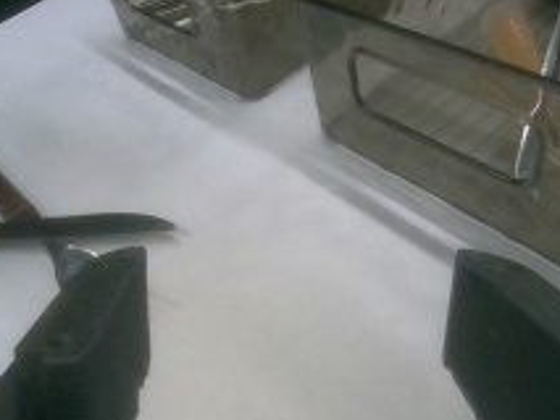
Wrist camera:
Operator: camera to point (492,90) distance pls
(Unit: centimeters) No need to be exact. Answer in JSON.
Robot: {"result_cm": 19}
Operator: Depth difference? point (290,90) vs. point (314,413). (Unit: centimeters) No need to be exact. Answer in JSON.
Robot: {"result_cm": 13}
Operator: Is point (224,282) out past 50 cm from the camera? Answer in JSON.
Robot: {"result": false}
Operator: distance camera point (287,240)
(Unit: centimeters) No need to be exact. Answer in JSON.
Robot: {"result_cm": 25}
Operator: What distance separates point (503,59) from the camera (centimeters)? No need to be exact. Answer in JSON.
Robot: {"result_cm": 29}
